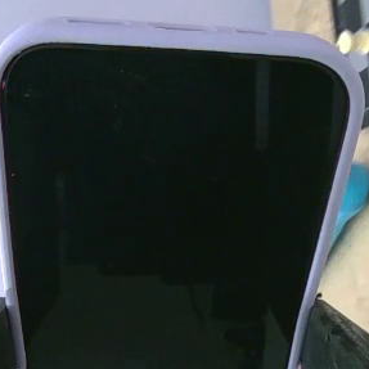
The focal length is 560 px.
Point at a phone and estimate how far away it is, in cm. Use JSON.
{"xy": [178, 263], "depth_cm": 12.6}
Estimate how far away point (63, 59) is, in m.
0.104
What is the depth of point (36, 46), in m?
0.102
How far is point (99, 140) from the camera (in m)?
0.112
